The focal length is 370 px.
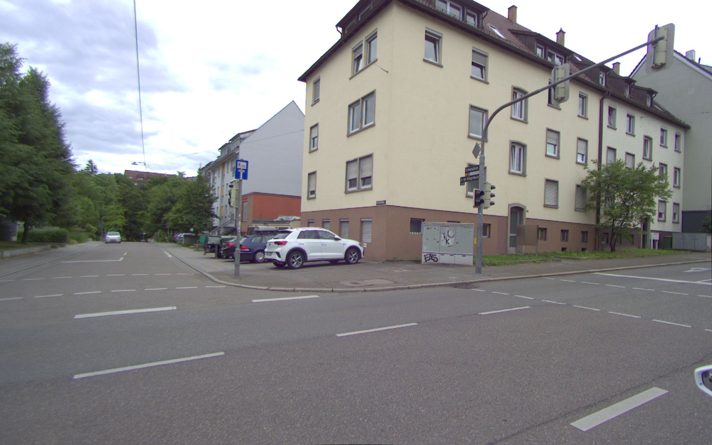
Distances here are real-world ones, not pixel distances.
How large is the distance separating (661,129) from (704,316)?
31.6m

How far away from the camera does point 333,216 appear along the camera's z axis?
65.7ft

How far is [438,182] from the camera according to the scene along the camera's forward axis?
1751 centimetres

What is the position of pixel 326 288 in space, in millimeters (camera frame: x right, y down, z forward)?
(-814, 1528, 9170)

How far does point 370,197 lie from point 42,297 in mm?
11941

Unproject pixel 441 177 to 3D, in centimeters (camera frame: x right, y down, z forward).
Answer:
(398, -221, 1759)

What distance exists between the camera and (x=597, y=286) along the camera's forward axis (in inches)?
388

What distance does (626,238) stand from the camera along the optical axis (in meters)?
27.5

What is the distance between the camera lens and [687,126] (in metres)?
31.5

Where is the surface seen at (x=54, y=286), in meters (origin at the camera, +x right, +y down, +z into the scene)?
(-7.75, 1.50, 9.30)

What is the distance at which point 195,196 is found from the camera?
43.4 m

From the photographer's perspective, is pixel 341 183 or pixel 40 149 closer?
pixel 341 183

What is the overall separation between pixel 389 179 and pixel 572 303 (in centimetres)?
968

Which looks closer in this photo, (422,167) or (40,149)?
(422,167)

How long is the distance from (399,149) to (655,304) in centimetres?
1084

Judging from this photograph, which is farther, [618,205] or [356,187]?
[618,205]

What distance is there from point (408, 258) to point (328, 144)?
28.7 feet

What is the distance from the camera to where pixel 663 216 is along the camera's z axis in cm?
3042

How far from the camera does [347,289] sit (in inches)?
360

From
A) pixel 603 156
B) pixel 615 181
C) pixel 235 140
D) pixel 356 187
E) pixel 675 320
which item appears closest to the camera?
pixel 675 320

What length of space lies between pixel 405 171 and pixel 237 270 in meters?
8.30

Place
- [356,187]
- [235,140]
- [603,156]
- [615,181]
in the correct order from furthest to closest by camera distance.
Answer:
[235,140] > [603,156] > [615,181] > [356,187]

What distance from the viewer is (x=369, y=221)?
55.3 ft
